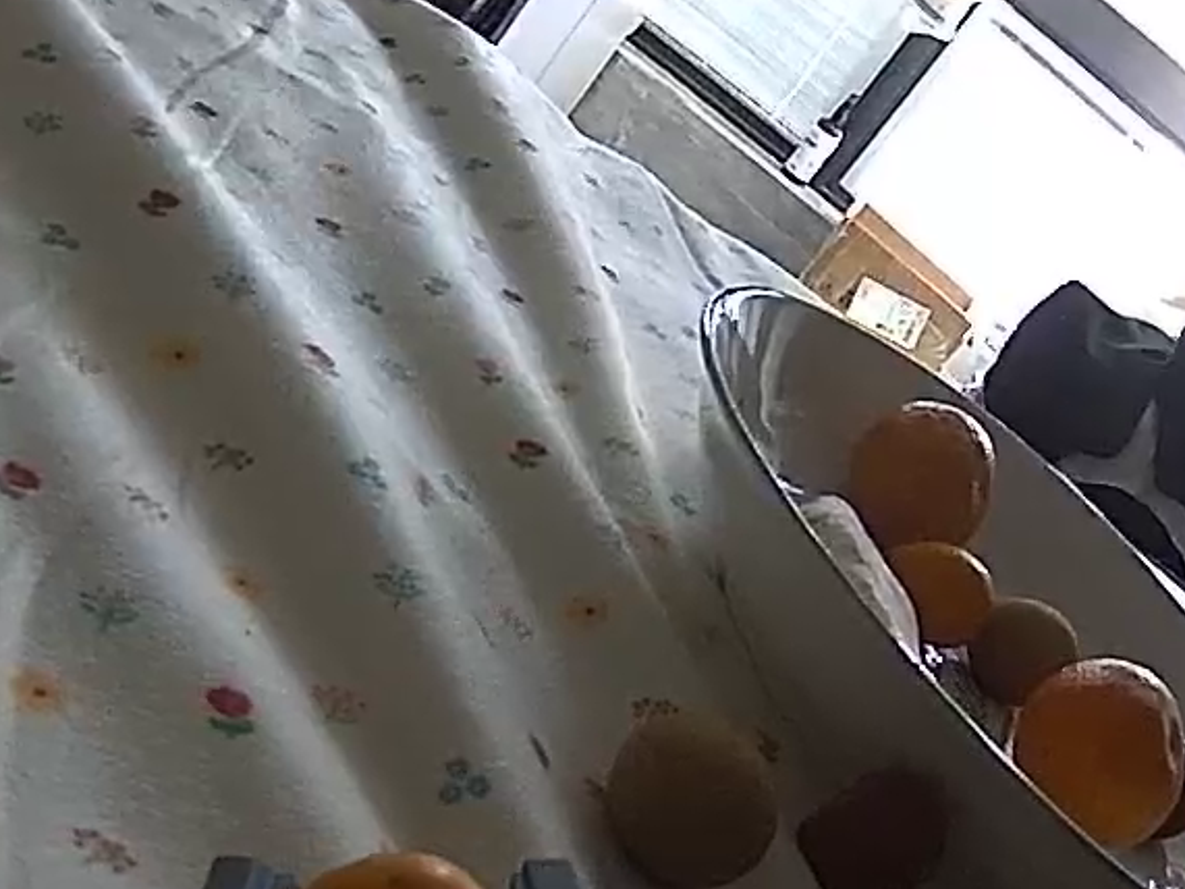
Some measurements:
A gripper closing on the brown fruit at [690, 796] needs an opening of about 24 mm.
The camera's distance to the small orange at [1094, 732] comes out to 295 mm.
